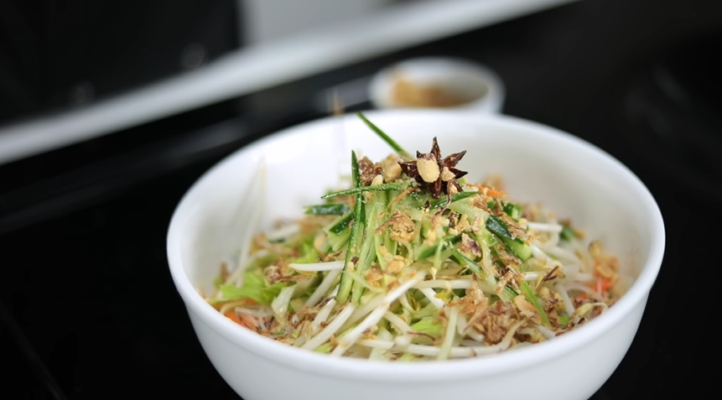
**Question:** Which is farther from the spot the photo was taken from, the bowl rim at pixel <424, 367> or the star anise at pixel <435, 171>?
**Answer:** star anise

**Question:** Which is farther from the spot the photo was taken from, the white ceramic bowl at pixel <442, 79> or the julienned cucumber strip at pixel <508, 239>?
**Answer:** white ceramic bowl

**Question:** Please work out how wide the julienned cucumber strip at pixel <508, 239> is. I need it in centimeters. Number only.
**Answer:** 0.5

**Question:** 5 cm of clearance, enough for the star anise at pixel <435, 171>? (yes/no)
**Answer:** yes

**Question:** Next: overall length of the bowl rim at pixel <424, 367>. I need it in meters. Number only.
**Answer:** 0.162

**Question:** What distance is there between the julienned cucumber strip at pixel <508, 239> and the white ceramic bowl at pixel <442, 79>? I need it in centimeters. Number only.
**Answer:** 28.6

